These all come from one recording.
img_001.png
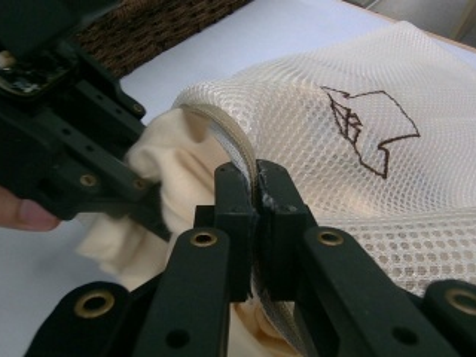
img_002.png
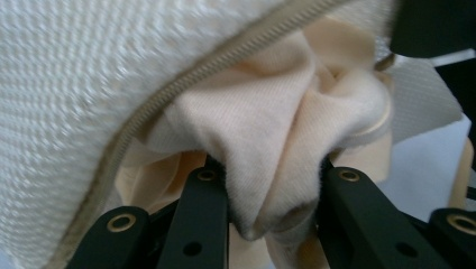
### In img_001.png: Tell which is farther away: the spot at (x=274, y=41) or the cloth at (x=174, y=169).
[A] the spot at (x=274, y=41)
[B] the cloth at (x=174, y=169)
A

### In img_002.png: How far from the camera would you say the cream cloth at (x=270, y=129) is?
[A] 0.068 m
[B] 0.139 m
A

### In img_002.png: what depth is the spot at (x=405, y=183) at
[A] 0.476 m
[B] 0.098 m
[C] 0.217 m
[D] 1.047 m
C

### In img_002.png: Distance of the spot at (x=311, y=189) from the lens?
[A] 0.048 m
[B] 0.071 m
B

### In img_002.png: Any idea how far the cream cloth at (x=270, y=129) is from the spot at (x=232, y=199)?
0.023 m.

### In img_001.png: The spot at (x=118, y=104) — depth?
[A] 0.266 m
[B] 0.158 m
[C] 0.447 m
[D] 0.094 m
B

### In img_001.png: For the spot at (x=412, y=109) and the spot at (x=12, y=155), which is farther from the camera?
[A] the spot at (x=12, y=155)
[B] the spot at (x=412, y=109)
B

